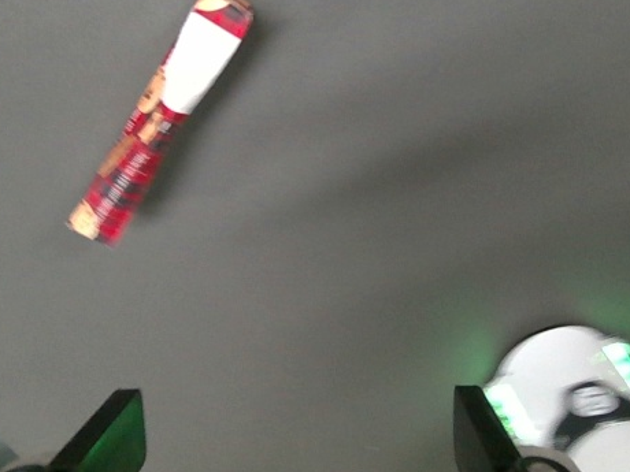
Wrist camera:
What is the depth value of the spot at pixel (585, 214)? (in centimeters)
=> About 59.1 centimeters
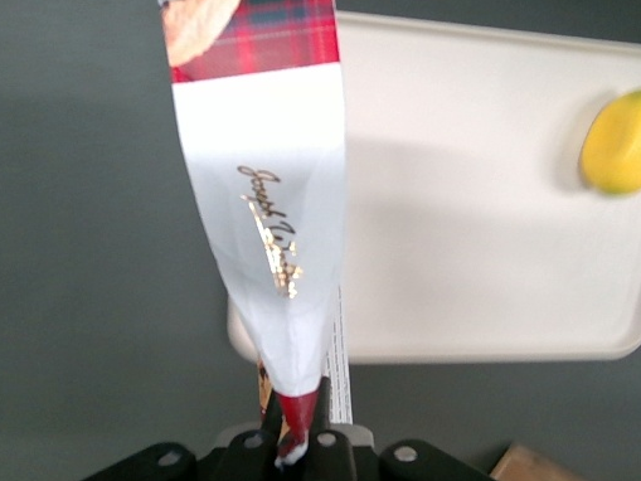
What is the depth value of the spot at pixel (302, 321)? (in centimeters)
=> About 12.4 centimeters
